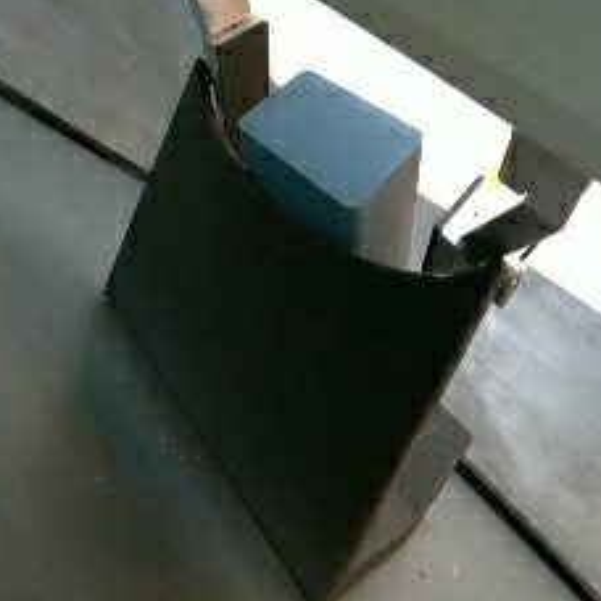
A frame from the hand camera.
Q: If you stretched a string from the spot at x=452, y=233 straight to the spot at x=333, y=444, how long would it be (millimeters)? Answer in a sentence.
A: The distance from the spot at x=452, y=233 to the spot at x=333, y=444 is 48 millimeters.
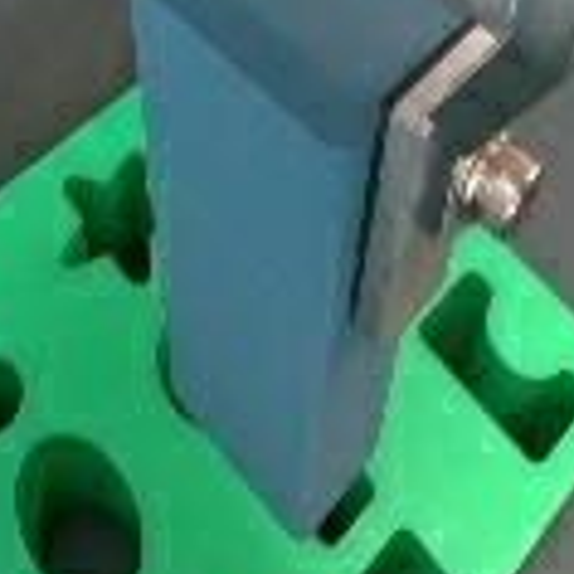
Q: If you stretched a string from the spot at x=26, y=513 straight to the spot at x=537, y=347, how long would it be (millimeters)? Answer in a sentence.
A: The distance from the spot at x=26, y=513 to the spot at x=537, y=347 is 207 millimeters.
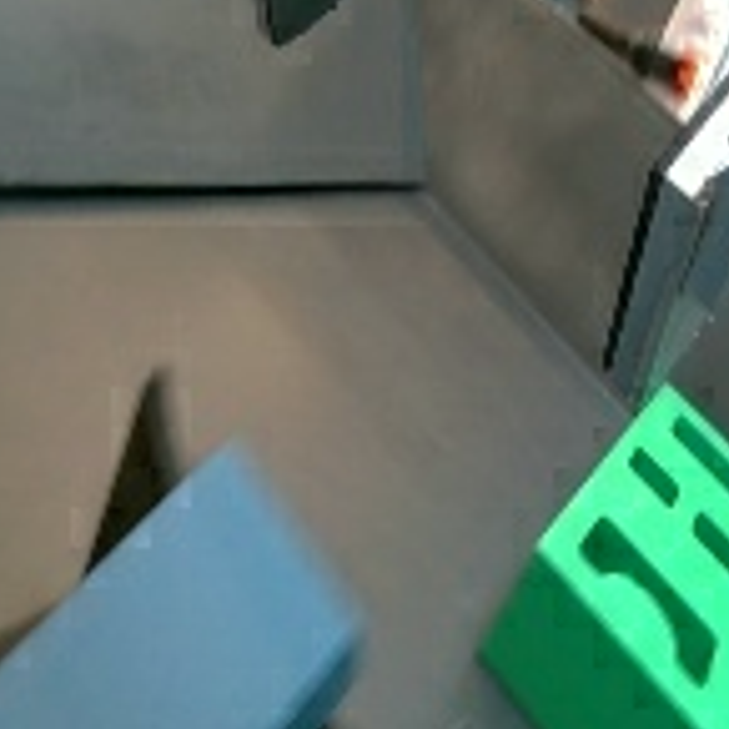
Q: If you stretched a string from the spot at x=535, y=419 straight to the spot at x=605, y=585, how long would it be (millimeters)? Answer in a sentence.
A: The distance from the spot at x=535, y=419 to the spot at x=605, y=585 is 182 millimeters.
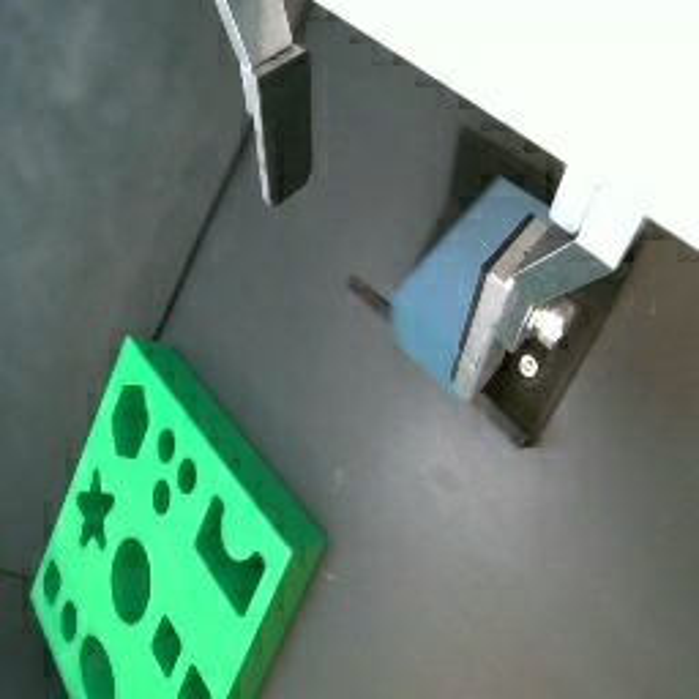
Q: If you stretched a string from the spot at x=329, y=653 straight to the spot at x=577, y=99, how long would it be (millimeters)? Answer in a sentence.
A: The distance from the spot at x=329, y=653 to the spot at x=577, y=99 is 329 millimeters.
